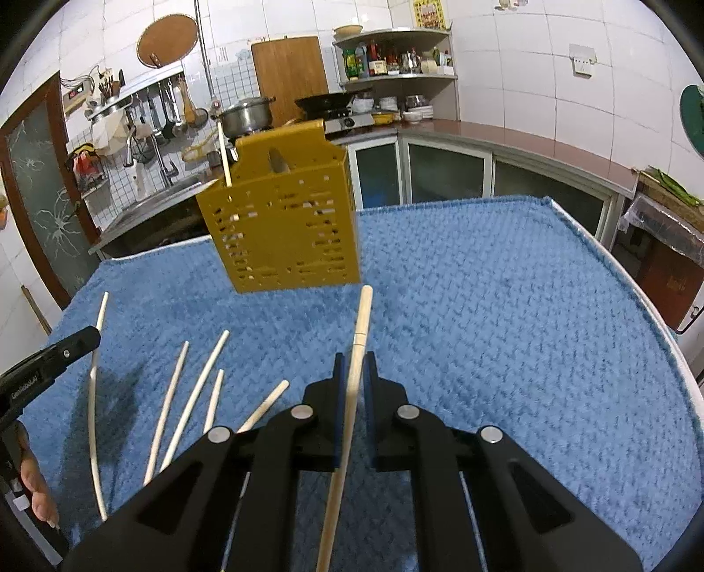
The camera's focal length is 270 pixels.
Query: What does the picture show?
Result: A black gripper holds a pale stick over a cloth-covered table with more sticks and a slotted container, in a white-tiled kitchen.
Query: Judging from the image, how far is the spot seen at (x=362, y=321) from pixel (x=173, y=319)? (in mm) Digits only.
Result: 272
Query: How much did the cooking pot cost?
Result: I can't tell from a photo.
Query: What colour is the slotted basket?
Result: The slotted basket is mustard yellow.
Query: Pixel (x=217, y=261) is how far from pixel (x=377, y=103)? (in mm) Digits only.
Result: 1670
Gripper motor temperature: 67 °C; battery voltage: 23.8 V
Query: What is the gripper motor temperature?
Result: The gripper motor temperature is 67 °C.
